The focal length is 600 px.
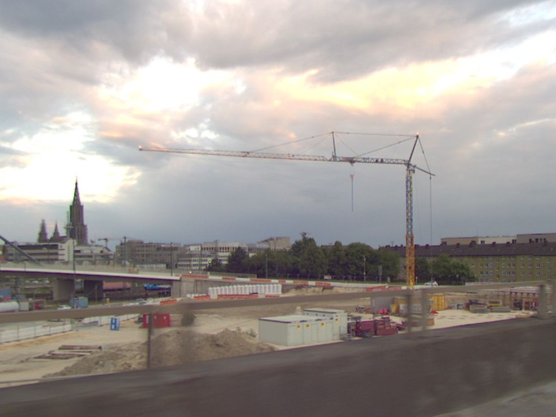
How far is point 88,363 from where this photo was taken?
1841 inches

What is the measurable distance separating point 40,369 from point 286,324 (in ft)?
90.5

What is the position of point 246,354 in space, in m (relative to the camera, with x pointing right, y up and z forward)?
(-2.57, -11.43, 47.65)

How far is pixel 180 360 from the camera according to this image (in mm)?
46251

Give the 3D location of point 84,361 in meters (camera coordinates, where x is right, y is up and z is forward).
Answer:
(-15.49, -11.82, 46.89)

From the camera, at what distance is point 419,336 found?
73947 millimetres

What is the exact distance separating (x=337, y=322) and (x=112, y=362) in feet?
118

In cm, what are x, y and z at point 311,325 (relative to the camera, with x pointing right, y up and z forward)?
(411, -1383, 7255)

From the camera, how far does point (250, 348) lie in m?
48.1

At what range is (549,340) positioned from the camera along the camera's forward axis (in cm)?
599

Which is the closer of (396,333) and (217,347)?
(217,347)

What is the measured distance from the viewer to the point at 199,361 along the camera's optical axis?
45.9 m

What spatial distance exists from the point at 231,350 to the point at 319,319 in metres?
27.1

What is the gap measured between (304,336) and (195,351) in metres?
27.4

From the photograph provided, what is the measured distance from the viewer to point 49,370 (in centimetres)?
5861

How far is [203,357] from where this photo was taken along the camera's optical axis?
46.2 m

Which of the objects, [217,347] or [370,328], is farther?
[370,328]

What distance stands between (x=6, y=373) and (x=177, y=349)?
70.6 feet

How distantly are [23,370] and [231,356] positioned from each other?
25.7 meters

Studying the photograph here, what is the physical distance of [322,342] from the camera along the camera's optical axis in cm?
7208
